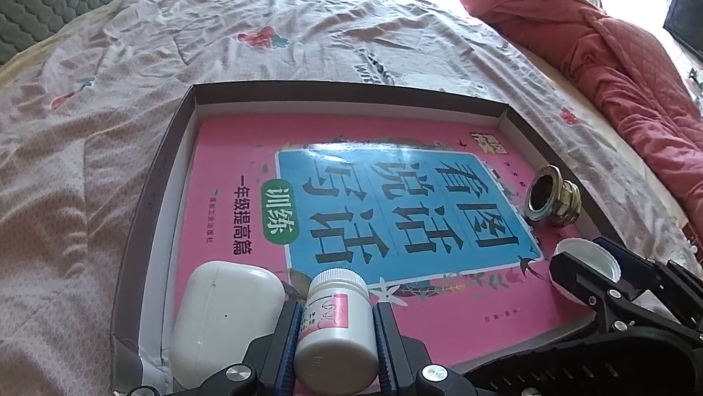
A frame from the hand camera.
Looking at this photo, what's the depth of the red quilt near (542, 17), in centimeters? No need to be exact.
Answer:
67
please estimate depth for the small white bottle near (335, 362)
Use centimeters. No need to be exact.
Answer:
9
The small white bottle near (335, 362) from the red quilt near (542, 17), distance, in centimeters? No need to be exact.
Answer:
106
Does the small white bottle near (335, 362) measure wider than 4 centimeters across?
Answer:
no
